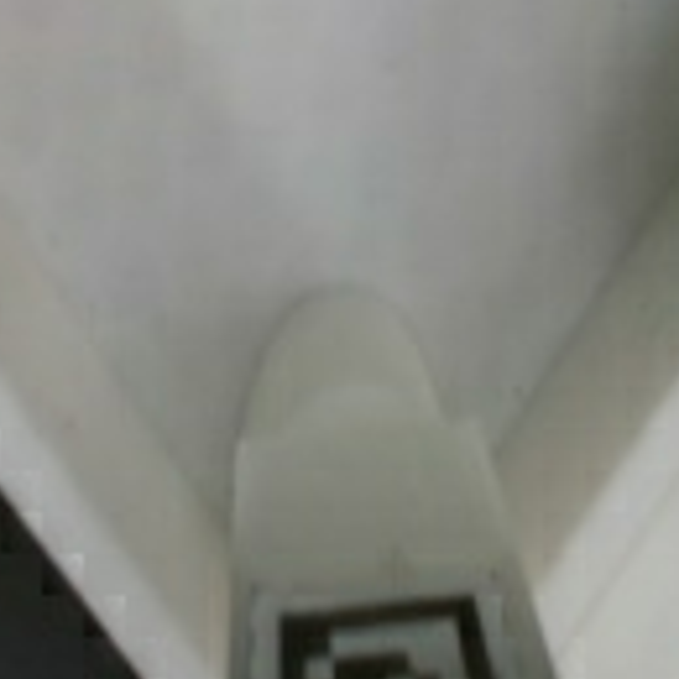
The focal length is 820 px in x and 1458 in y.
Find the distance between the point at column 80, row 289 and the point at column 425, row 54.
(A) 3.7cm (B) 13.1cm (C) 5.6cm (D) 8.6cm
C
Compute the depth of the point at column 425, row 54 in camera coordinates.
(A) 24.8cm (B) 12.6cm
B
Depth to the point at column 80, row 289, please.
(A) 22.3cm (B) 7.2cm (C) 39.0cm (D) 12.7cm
D
